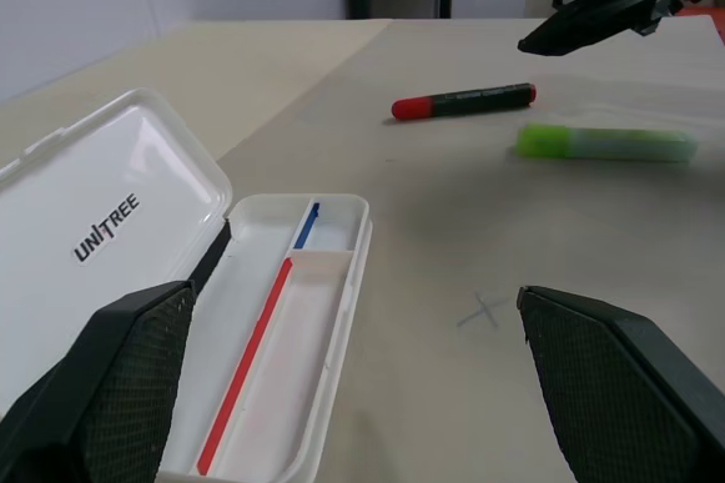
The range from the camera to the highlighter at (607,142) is 0.341m.
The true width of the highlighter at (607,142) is 0.022m.
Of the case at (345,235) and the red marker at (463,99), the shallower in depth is the case.
